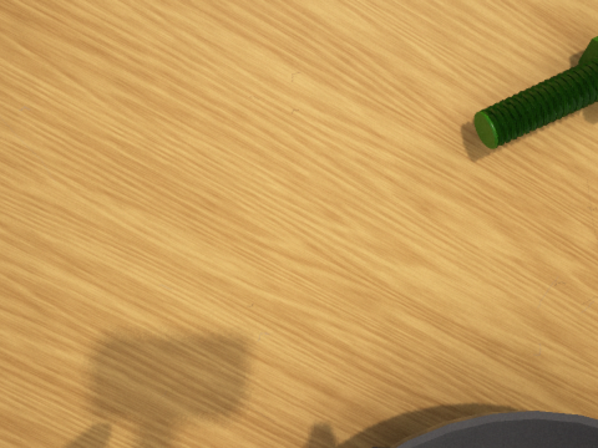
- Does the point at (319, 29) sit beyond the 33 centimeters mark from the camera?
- nope
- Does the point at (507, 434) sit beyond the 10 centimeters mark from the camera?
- yep
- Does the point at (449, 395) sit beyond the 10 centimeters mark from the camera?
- yep
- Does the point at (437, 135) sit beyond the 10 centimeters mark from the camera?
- yep
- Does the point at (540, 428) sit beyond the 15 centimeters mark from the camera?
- yep
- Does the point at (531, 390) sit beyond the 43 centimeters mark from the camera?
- nope
